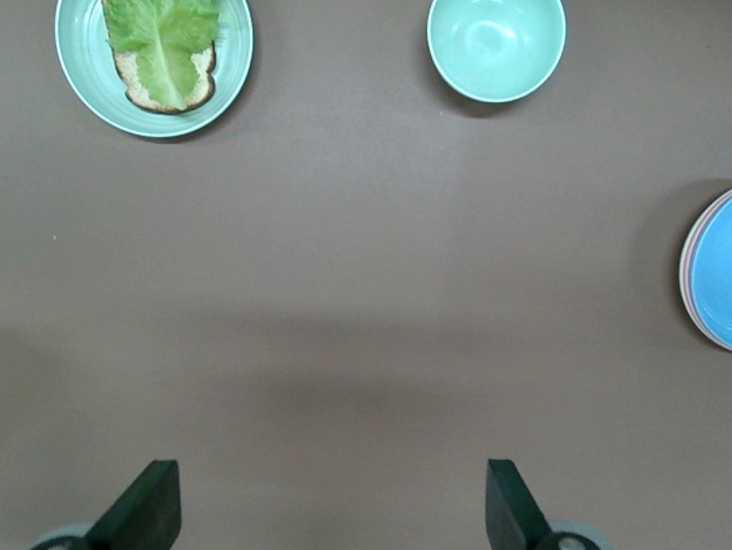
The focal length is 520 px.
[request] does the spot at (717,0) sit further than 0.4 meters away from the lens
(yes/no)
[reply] Yes.
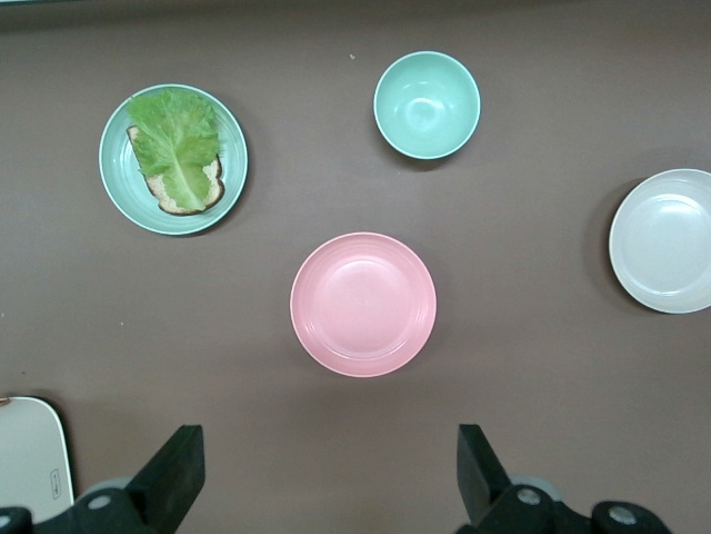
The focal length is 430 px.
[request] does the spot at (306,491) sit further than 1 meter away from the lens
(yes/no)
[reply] No.
